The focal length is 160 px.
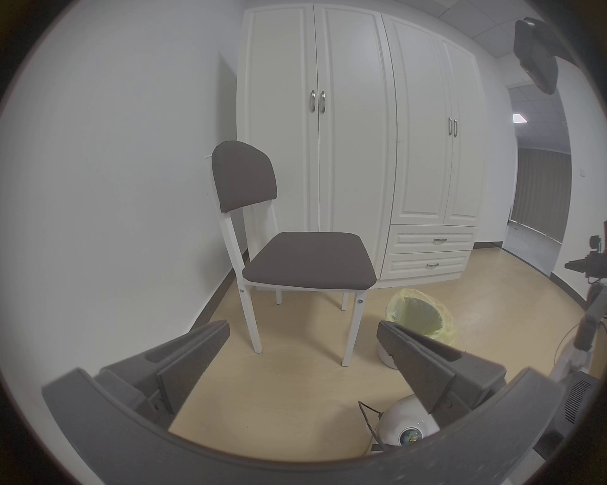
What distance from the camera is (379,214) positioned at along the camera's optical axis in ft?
2.69

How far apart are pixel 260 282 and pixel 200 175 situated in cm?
68.9

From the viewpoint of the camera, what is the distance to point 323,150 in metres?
0.71

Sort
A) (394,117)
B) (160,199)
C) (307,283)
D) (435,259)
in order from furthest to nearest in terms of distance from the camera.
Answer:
(435,259), (394,117), (160,199), (307,283)

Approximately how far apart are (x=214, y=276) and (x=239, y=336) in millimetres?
384

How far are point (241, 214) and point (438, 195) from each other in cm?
130.6

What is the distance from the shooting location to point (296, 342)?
679 millimetres

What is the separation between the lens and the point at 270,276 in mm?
436

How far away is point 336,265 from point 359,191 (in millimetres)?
494

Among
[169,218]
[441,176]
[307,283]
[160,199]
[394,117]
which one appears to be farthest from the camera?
[441,176]

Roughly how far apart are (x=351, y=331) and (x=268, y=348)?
401mm

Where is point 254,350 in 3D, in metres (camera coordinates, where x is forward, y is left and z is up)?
(0.627, 0.213, -0.474)

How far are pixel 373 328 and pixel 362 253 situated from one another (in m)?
0.47

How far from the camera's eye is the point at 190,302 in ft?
2.13

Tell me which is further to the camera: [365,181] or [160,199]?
[365,181]

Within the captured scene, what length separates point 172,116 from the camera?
0.47 m

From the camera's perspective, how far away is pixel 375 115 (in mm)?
629

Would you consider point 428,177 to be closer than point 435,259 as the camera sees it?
Yes

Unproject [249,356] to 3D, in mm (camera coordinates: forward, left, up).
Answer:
(599, 225, -484)

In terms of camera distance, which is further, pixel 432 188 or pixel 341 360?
pixel 432 188

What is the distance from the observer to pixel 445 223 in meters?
0.82

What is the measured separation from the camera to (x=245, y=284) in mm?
472

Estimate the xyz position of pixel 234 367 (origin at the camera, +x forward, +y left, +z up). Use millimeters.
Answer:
(542, 280, -509)
